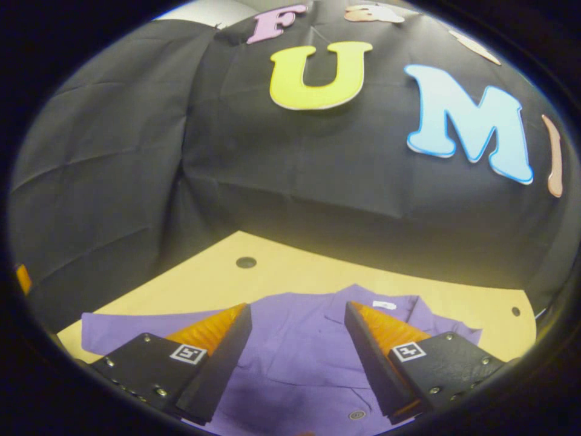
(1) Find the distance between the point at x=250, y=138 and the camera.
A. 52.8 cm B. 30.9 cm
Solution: A
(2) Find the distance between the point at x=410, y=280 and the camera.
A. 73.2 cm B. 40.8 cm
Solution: B
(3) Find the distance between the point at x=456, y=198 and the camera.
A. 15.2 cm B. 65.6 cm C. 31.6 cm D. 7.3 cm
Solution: C
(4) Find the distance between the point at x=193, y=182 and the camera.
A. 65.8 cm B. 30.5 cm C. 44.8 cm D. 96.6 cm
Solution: A
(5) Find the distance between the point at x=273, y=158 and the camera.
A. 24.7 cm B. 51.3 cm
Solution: B
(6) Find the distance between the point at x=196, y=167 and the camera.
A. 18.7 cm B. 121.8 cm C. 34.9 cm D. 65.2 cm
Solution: D
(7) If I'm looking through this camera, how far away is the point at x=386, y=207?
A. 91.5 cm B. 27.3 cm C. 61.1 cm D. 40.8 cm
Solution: D
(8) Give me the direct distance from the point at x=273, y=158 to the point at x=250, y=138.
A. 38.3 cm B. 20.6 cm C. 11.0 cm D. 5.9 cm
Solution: C
